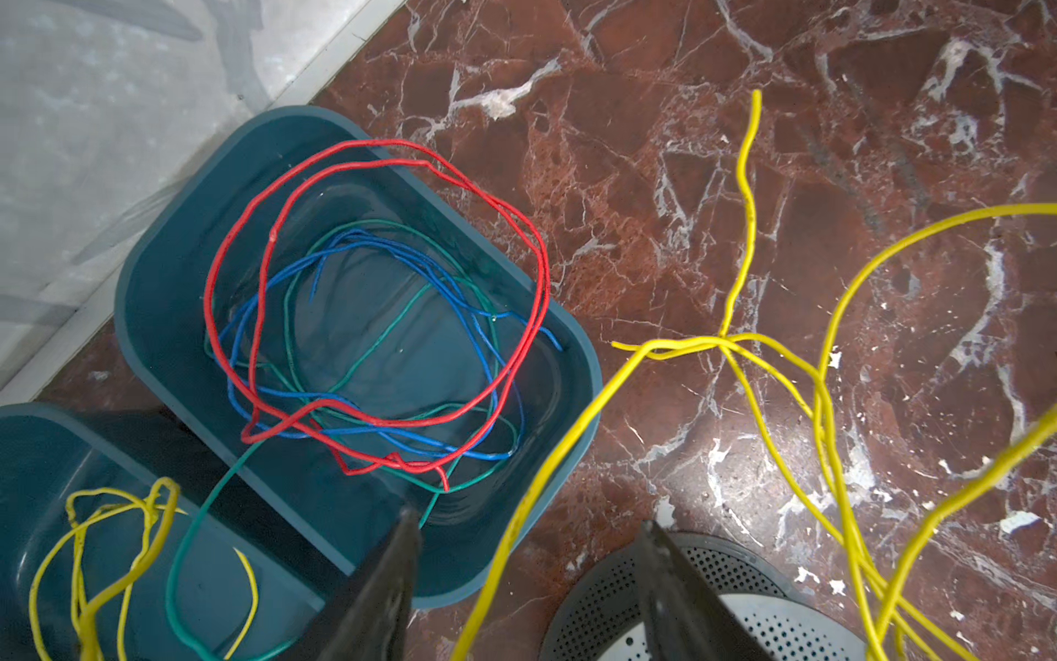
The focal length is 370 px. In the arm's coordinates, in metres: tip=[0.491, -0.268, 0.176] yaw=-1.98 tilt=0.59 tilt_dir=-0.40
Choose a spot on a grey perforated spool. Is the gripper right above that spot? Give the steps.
Grey perforated spool: pixel (596, 616)
Spot straight below the gripper: (524, 441)
Gap right in the picture ≈ 0.045 m
Gap up in the picture ≈ -0.102 m
Picture right, in the arm's axes = (cos(yaw), sin(yaw)) = (cos(-1.98), sin(-1.98)) = (-0.398, -0.917)
Picture up, in the arm's axes = (-sin(yaw), cos(yaw)) = (0.917, -0.398)
Move = gap right × picture right + gap up × picture up = 0.045 × (-0.398, -0.917) + (-0.102) × (0.917, -0.398) = (-0.111, -0.001) m
New position = tip + move = (0.491, -0.268) + (-0.111, -0.001) = (0.380, -0.269) m
Length of the move = √((-0.111)² + (-0.001)²) = 0.111 m
Lined up (within 0.02 m)? 0.111 ≥ 0.02, so no
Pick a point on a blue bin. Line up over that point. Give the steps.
Blue bin: pixel (343, 510)
Spot straight below the gripper: (524, 441)
Gap right in the picture ≈ -0.101 m
Gap up in the picture ≈ -0.029 m
Picture right, in the arm's axes = (cos(yaw), sin(yaw)) = (cos(-1.98), sin(-1.98)) = (-0.398, -0.917)
Picture up, in the arm's axes = (-sin(yaw), cos(yaw)) = (0.917, -0.398)
Move = gap right × picture right + gap up × picture up = -0.101 × (-0.398, -0.917) + (-0.029) × (0.917, -0.398) = (0.014, 0.104) m
New position = tip + move = (0.491, -0.268) + (0.014, 0.104) = (0.505, -0.164) m
Length of the move = √(0.014² + 0.104²) = 0.105 m
Already lined up (within 0.02 m)? 0.105 ≥ 0.02, so no
